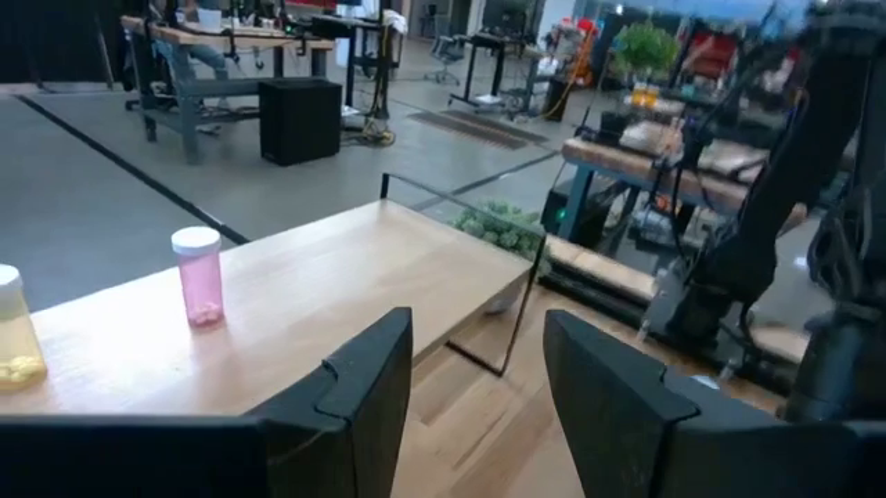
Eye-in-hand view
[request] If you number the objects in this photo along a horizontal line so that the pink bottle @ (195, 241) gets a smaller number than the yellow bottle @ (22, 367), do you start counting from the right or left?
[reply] Right
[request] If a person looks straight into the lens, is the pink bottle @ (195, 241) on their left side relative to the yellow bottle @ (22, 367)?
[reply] Yes
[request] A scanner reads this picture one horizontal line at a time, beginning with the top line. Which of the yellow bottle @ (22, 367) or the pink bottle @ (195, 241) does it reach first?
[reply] The pink bottle
